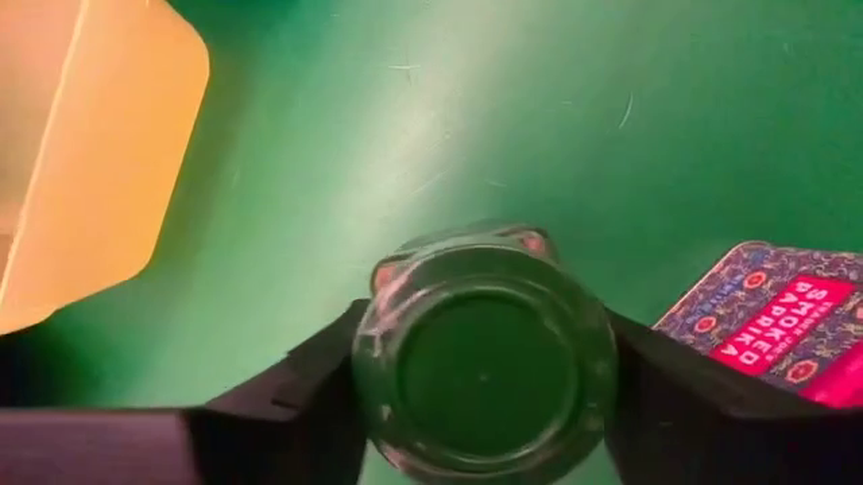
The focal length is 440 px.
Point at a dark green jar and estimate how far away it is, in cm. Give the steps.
Position in the image: (483, 344)
Opposite edges: (353, 354), (614, 354)
Apparent size = 614 - 353 = 261 px
Actual size: about 4.3 cm
Distance = focal length * actual size / apparent size = 440 * 4.3 / 261 = 7.2 cm
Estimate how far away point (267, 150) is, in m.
0.174
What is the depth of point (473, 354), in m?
0.068
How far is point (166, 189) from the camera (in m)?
0.172
